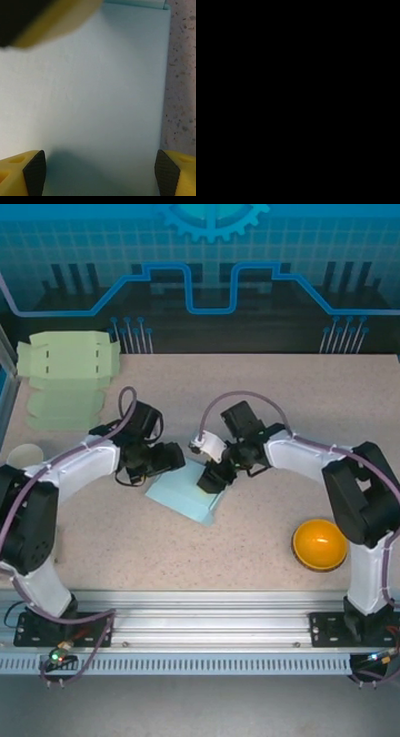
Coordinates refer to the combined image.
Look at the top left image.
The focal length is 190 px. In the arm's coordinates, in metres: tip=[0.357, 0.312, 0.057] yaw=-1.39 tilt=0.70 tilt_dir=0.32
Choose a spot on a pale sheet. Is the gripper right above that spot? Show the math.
Pale sheet: pixel (78, 96)
Where the gripper would land: (102, 157)
Offset right in the image ≈ -0.014 m
Offset up in the image ≈ 0.034 m
Image right, in the arm's axes = (cos(yaw), sin(yaw)) = (cos(-1.39), sin(-1.39)) = (0.180, -0.984)
Image up, in the arm's axes = (-sin(yaw), cos(yaw)) = (0.984, 0.180)
Move = offset right × image right + offset up × image up = -0.014 × (0.180, -0.984) + 0.034 × (0.984, 0.180) = (0.031, 0.020) m
New position = tip + move = (0.357, 0.312) + (0.031, 0.020) = (0.388, 0.332) m
Length of the move = √(0.031² + 0.020²) = 0.037 m
Lined up (within 0.02 m)? 0.037 ≥ 0.02, so no
